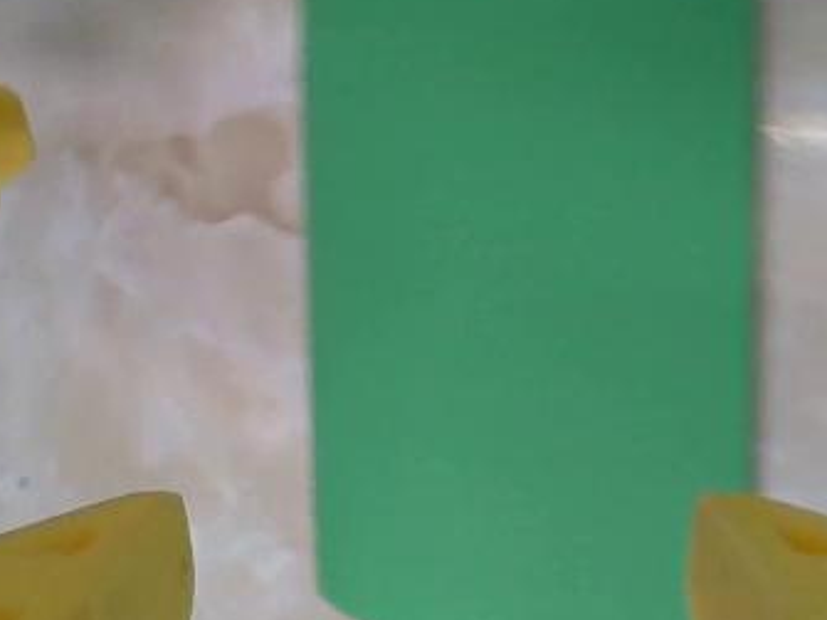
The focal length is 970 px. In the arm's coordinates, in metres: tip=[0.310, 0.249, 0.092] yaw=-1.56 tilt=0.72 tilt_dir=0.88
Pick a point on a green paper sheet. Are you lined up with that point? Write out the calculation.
Green paper sheet: pixel (529, 25)
Going straight down, the gripper lands at: (715, 376)
Gap right in the image ≈ -0.033 m
Gap up in the image ≈ 0.060 m
Image right, in the arm's axes = (cos(yaw), sin(yaw)) = (cos(-1.56), sin(-1.56)) = (0.011, -1.000)
Image up, in the arm's axes = (-sin(yaw), cos(yaw)) = (1.000, 0.011)
Move = gap right * image right + gap up * image up = -0.033 * (0.011, -1.000) + 0.060 * (1.000, 0.011) = (0.060, 0.034) m
Target = tip + move = (0.310, 0.249) + (0.060, 0.034) = (0.370, 0.283) m
Distance to move = sqrt(0.060^2 + 0.034^2) = 0.069 m
Lined up (within 0.02 m)? 0.069 >= 0.02, so no
